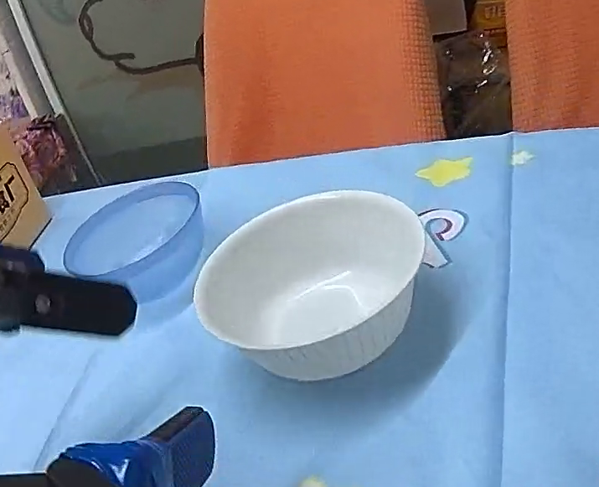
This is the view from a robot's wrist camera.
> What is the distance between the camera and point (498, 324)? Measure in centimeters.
28.7 centimeters
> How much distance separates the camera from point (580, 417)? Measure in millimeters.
230 millimeters
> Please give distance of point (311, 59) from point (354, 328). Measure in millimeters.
674 millimeters
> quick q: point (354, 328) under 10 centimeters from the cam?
no
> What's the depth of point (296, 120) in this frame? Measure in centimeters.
91.3 centimeters
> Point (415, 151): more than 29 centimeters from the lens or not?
yes
